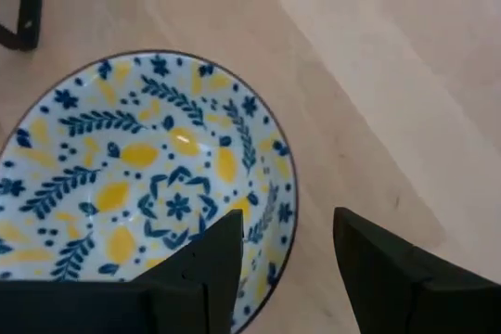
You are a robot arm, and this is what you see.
1. remaining end effector advance to the bowl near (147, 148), in cm? Roughly is fine. Digits only.
5
2. Does the end effector need a leftward or rightward shift to align with the bowl?
left
